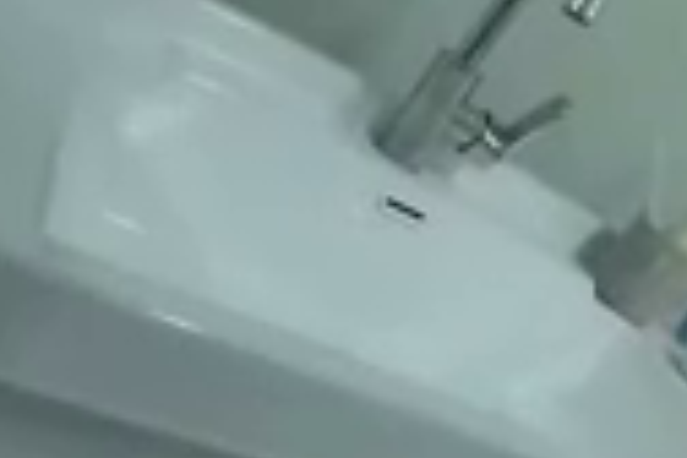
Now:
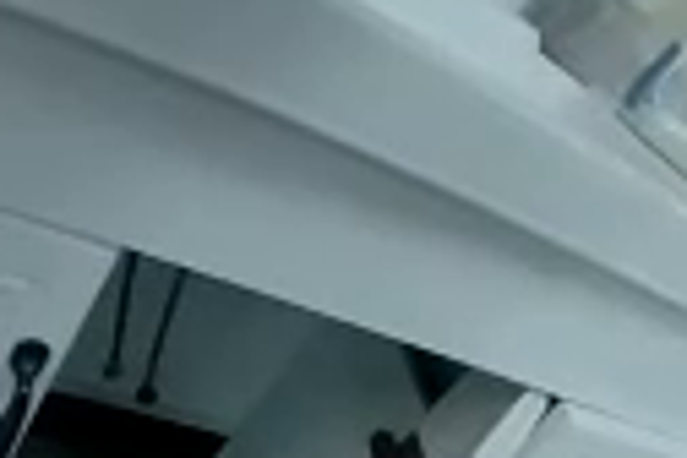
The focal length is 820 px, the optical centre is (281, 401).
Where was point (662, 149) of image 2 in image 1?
out of view
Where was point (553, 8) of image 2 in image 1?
[608, 251]
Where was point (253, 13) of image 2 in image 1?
[329, 422]
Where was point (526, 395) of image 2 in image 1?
out of view
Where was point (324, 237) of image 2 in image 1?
out of view
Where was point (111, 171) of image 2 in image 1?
out of view
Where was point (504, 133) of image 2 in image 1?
out of view
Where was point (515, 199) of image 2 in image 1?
out of view
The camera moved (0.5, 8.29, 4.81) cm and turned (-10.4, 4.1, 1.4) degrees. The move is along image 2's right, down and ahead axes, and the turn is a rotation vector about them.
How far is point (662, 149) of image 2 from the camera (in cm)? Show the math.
Same point in image 1: out of view, so can't triangulate
Depth ≈ 70.8 cm
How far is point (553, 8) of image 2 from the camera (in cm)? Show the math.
Same point in image 1: (608, 251)
Lens distortion: too large to triangulate
Depth ≈ 75.2 cm
